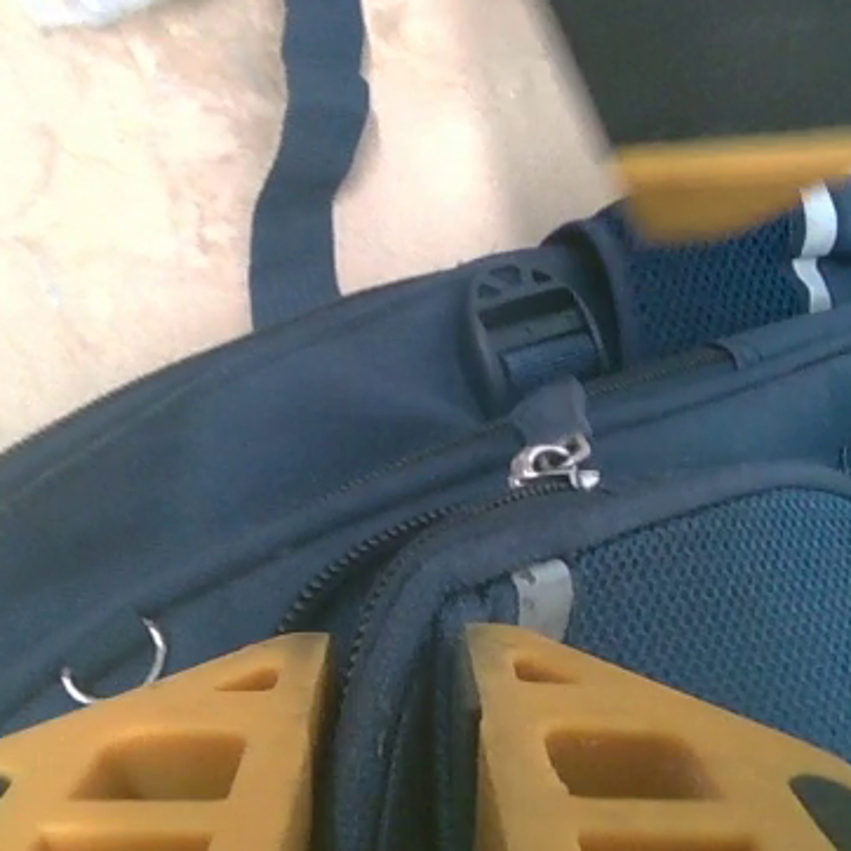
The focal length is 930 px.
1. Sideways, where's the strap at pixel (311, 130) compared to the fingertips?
Best guess: 2.5 cm to the left.
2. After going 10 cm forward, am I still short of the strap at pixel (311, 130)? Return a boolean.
true
